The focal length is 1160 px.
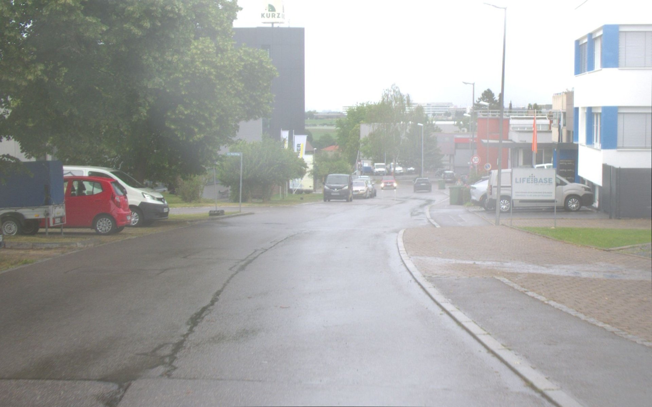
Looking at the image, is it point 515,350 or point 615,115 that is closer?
point 515,350

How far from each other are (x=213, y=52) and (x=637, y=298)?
2132 cm

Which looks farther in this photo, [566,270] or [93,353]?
[566,270]

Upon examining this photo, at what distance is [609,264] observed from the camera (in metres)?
21.1

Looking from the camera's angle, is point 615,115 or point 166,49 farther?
point 615,115

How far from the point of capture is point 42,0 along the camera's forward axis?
22.6 meters

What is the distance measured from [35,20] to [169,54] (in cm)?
293

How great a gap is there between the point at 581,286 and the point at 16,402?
425 inches

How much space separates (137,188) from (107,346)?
24770 mm

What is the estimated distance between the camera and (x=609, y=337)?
11.6m

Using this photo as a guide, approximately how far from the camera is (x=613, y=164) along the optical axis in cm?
4644

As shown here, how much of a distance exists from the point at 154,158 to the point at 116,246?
12815 mm

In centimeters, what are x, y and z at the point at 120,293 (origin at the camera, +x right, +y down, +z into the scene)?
(-274, 127, 1567)

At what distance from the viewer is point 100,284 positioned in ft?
55.8

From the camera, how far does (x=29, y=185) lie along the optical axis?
2753 centimetres

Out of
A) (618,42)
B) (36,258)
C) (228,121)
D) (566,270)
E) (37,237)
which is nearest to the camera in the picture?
(566,270)

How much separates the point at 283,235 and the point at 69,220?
6809 mm

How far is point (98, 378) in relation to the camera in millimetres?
9215

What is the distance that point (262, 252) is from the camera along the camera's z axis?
25.1 metres

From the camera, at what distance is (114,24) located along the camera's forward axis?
1077 inches

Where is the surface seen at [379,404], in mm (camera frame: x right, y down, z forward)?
(388, 1414, 8067)

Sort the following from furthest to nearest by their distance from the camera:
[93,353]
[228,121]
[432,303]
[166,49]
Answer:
[228,121], [166,49], [432,303], [93,353]

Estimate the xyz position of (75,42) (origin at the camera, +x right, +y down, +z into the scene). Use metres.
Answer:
(-5.44, -3.42, 25.56)
